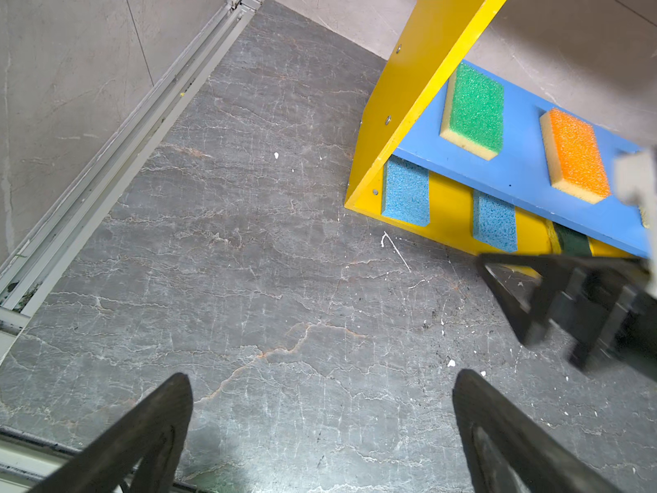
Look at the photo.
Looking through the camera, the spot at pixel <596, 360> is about 18.5 centimetres away.
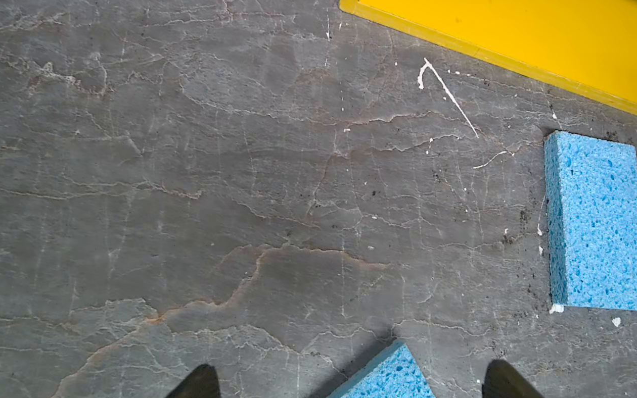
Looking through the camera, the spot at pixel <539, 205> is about 24.2 centimetres away.
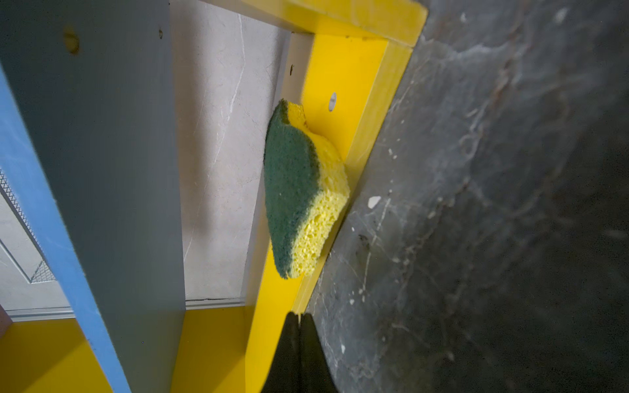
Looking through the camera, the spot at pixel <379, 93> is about 9.4 centimetres away.
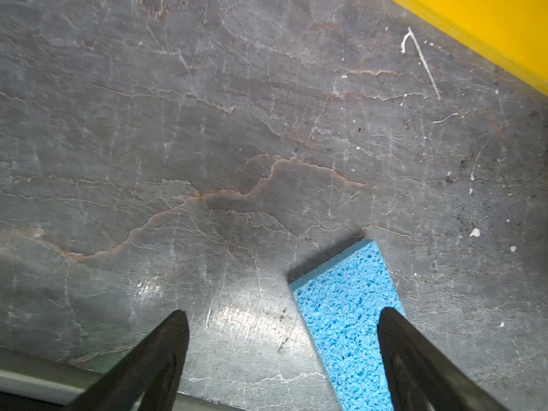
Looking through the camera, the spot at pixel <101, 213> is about 15.9 centimetres away.
